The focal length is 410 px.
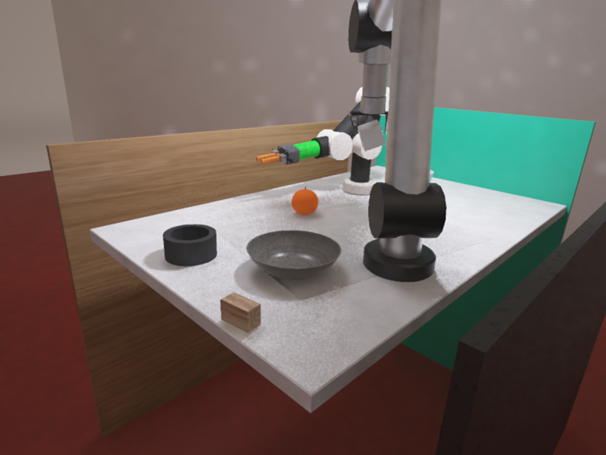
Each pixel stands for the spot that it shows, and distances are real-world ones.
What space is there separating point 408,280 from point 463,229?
359 mm

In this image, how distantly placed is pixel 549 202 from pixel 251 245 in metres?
1.010

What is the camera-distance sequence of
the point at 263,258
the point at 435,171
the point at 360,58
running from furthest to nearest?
the point at 435,171 → the point at 360,58 → the point at 263,258

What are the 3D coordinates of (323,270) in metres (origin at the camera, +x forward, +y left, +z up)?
(0.708, -0.035, -0.075)

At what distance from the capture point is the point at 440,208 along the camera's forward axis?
71.2 centimetres

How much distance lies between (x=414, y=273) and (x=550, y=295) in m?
0.308

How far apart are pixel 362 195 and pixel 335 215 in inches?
8.90

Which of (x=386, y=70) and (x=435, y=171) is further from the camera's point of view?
(x=435, y=171)

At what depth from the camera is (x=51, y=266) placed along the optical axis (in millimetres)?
2382

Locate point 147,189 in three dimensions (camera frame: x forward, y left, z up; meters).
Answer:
(1.176, 0.451, 0.109)

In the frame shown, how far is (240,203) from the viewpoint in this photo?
3.748ft

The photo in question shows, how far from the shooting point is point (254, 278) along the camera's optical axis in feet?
2.405

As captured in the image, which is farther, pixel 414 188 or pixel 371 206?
pixel 371 206

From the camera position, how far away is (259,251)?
0.786 meters

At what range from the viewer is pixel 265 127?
1.425 m

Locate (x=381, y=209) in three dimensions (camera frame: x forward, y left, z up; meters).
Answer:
(0.716, -0.138, 0.031)

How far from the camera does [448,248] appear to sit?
35.21 inches

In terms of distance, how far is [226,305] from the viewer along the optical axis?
0.591 m

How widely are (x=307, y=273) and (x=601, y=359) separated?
174.5 centimetres

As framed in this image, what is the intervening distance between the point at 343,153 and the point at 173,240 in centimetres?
63.2

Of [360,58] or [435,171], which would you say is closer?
[360,58]

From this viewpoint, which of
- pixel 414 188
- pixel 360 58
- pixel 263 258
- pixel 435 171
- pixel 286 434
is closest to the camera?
pixel 414 188

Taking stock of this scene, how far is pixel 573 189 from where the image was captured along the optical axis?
1216 mm
